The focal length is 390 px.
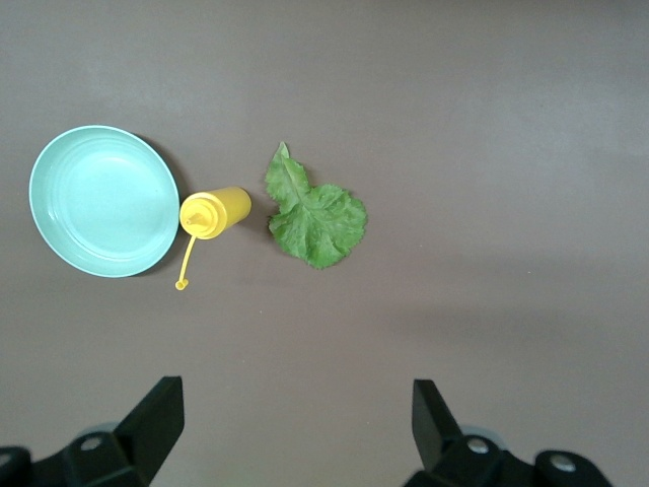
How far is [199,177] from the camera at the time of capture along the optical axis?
524 mm

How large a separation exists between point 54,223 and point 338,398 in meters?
0.468

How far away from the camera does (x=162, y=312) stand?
567mm

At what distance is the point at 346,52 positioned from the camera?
486 millimetres

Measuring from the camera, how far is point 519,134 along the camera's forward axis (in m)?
0.501

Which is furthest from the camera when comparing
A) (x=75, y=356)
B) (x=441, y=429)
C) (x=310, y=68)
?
(x=75, y=356)

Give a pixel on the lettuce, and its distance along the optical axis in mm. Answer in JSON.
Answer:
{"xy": [313, 218], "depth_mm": 524}

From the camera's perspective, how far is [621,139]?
0.499 m

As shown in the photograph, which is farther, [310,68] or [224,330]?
[224,330]

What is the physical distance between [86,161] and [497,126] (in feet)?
1.767

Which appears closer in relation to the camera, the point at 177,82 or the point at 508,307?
the point at 177,82

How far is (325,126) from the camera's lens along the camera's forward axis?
50.6 centimetres

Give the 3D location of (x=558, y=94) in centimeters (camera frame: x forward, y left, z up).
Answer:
(49.0, -29.2, 19.0)

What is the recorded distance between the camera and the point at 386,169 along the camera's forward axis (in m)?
0.516

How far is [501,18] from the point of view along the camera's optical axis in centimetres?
47.4

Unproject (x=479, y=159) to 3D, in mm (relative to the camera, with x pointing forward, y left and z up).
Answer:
(509, -198, 111)

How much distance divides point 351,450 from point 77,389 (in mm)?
433

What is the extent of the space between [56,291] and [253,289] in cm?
28.8
